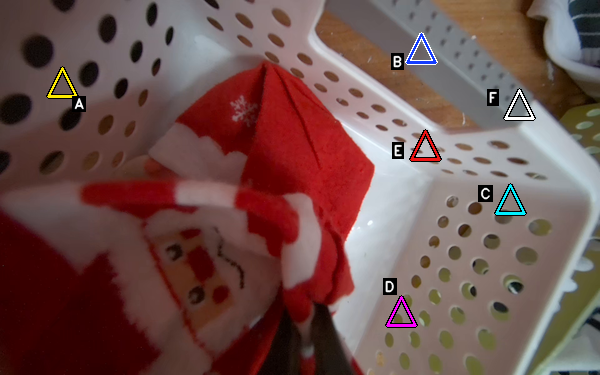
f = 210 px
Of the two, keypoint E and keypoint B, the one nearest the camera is keypoint B.
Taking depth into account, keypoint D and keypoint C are 0.10 meters apart.
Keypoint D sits 0.15 meters from the camera.
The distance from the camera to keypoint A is 0.06 meters.
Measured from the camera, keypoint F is 0.07 meters away.
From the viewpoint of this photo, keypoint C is 0.12 meters away.
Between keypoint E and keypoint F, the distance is 0.05 meters.
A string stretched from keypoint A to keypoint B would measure 0.11 meters.
